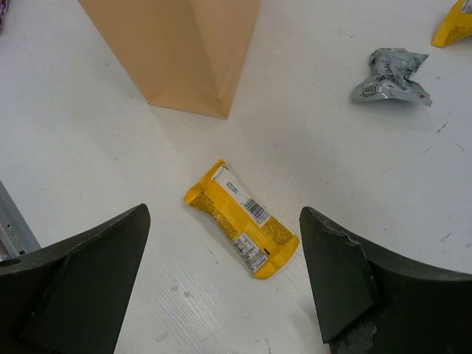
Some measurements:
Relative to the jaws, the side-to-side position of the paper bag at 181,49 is 1.8 inches left.
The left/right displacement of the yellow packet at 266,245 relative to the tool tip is 1.5 inches right.
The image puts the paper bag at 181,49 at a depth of 10.3 inches.
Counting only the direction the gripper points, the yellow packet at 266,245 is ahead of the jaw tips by 2.4 inches.
